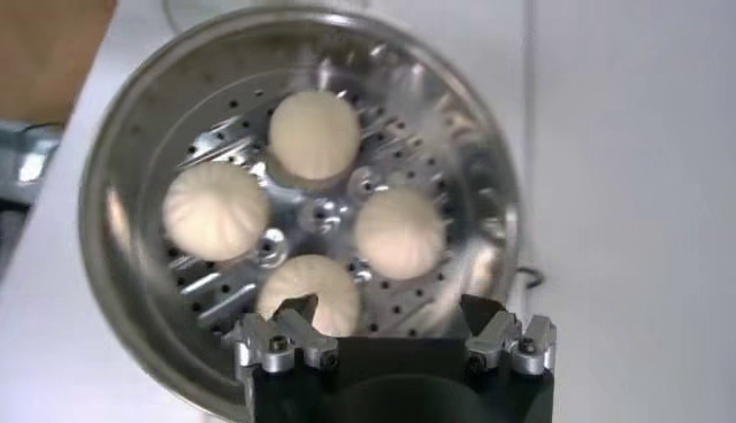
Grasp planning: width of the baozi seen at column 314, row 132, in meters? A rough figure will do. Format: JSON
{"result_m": 0.08}
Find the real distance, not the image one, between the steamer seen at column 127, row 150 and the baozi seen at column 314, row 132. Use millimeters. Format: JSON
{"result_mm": 133}
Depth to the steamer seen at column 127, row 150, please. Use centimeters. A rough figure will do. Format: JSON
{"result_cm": 26}
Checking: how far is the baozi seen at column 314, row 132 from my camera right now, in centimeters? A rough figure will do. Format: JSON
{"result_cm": 30}
